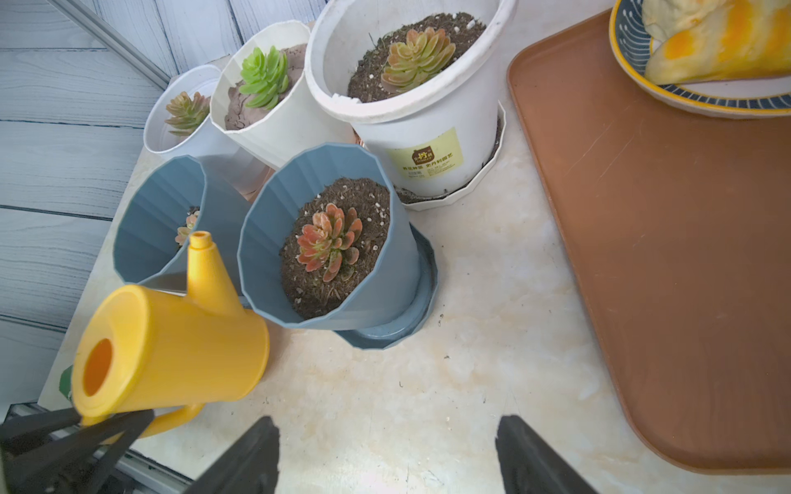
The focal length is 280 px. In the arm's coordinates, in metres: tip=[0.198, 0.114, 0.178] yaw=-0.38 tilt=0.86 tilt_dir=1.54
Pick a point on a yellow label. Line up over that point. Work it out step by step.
Yellow label: at (428, 158)
Going straight down, the gripper lands at: (464, 388)
Error right in the picture ≈ -0.005 m
Error up in the picture ≈ 0.178 m
Picture right, in the arm's axes = (cos(yaw), sin(yaw)) = (cos(-0.38), sin(-0.38)) = (0.929, -0.371)
Picture up, in the arm's axes = (-sin(yaw), cos(yaw)) = (0.371, 0.929)
Move = error right × picture right + error up × picture up = -0.005 × (0.929, -0.371) + 0.178 × (0.371, 0.929) = (0.061, 0.167) m
New position = tip + move = (0.198, 0.114) + (0.061, 0.167) = (0.259, 0.281) m
Length of the move = √(0.061² + 0.167²) = 0.178 m
Lined up to begin with (within 0.02 m)? 0.178 ≥ 0.02, so no
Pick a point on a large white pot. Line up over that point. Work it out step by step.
Large white pot: at (479, 128)
Going straight down, the gripper lands at: (464, 388)
Error right in the picture ≈ 0.040 m
Error up in the picture ≈ 0.199 m
Picture right, in the arm's axes = (cos(yaw), sin(yaw)) = (cos(-0.38), sin(-0.38)) = (0.929, -0.371)
Picture up, in the arm's axes = (-sin(yaw), cos(yaw)) = (0.371, 0.929)
Move = error right × picture right + error up × picture up = 0.040 × (0.929, -0.371) + 0.199 × (0.371, 0.929) = (0.111, 0.170) m
New position = tip + move = (0.198, 0.114) + (0.111, 0.170) = (0.309, 0.284) m
Length of the move = √(0.111² + 0.170²) = 0.203 m
Lined up to begin with (within 0.02 m)? 0.203 ≥ 0.02, so no
